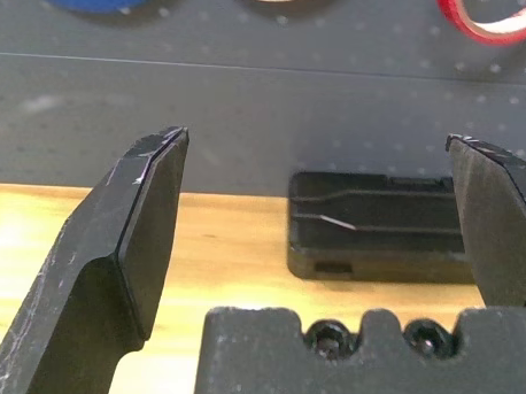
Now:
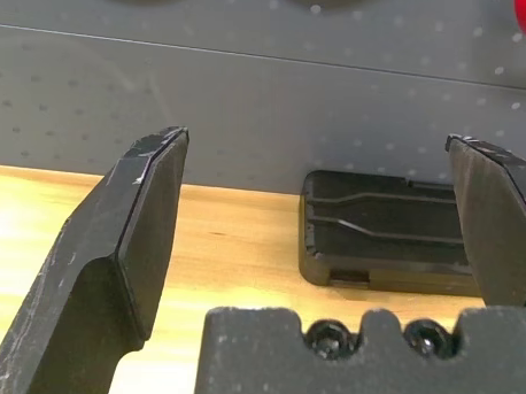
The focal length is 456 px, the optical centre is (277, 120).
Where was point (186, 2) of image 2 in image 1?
[165, 22]
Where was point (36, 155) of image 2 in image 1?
[39, 172]
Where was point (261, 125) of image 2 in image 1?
[244, 132]
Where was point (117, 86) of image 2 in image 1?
[109, 103]
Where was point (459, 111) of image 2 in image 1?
[429, 107]
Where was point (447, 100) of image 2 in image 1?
[415, 97]
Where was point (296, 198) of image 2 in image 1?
[283, 200]
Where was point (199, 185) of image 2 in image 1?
[191, 192]
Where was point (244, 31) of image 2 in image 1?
[219, 44]
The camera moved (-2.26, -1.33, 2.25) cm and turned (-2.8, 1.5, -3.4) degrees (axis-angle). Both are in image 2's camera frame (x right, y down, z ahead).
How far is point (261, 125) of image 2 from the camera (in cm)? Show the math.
In image 1: (244, 132)
Lens distortion: small
Corrected for the turn = (244, 132) rotated by (2.8, -1.5, 3.4) degrees = (232, 107)
Parallax in x = 232 - 261 = -29 px
Pixels from centre = 232 - 277 = -45 px
Depth = (focal length · move right - pixels from centre · move ahead) / parallax = (456 · (-2.26) - (-45) · 2.25) / (-29) = (-1030.56 - (-101.25)) / (-29) = -929.31 / (-29) = 32.0 cm
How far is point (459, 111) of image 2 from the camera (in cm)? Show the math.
In image 1: (429, 107)
Lens distortion: small
Corrected for the turn = (429, 107) rotated by (2.8, -1.5, 3.4) degrees = (417, 94)
Parallax in x = 417 - 459 = -42 px
Pixels from centre = 417 - 277 = 140 px
Depth = (focal length · move right - pixels from centre · move ahead) / parallax = (456 · (-2.26) - 140 · 2.25) / (-42) = (-1030.56 - 315) / (-42) = -1345.56 / (-42) = 32.0 cm
